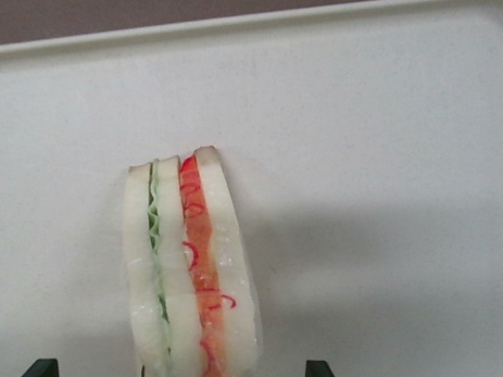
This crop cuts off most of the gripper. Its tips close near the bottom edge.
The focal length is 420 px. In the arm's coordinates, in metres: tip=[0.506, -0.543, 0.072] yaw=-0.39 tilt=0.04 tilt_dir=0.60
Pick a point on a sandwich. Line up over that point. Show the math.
Sandwich: at (192, 324)
Going straight down, the gripper lands at: (185, 366)
Gap right in the picture ≈ 0.003 m
Gap up in the picture ≈ 0.019 m
Picture right, in the arm's axes = (cos(yaw), sin(yaw)) = (cos(-0.39), sin(-0.39)) = (0.925, -0.380)
Picture up, in the arm's axes = (-sin(yaw), cos(yaw)) = (0.380, 0.925)
Move = gap right · picture right + gap up · picture up = 0.003 · (0.925, -0.380) + 0.019 · (0.380, 0.925) = (0.010, 0.016) m
Goal = tip + move = (0.506, -0.543) + (0.010, 0.016) = (0.516, -0.527) m
Length of the move = √(0.010² + 0.016²) = 0.019 m
Lined up before the move (within 0.02 m)? 0.019 < 0.02, so yes
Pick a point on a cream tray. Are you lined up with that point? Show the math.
Cream tray: at (388, 128)
Going straight down, the gripper lands at: (185, 366)
Gap right in the picture ≈ 0.103 m
Gap up in the picture ≈ 0.096 m
Picture right, in the arm's axes = (cos(yaw), sin(yaw)) = (cos(-0.39), sin(-0.39)) = (0.925, -0.380)
Picture up, in the arm's axes = (-sin(yaw), cos(yaw)) = (0.380, 0.925)
Move = gap right · picture right + gap up · picture up = 0.103 · (0.925, -0.380) + 0.096 · (0.380, 0.925) = (0.132, 0.050) m
Goal = tip + move = (0.506, -0.543) + (0.132, 0.050) = (0.638, -0.493) m
Length of the move = √(0.132² + 0.050²) = 0.141 m
Lined up (within 0.02 m)? 0.141 ≥ 0.02, so no
